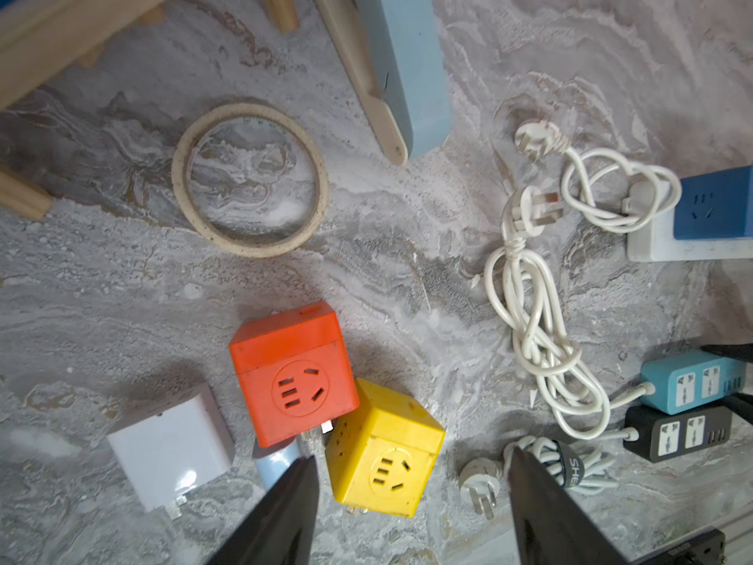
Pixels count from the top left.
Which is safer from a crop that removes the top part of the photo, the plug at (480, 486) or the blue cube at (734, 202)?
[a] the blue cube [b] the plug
b
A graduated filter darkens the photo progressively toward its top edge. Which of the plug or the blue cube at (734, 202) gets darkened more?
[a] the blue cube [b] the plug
a
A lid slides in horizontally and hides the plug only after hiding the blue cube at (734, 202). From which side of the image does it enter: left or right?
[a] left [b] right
b
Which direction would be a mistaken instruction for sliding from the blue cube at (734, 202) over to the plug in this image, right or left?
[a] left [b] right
b
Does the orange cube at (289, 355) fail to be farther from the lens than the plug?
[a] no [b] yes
b
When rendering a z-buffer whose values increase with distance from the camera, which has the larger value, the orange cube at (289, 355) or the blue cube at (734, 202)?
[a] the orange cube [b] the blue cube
b
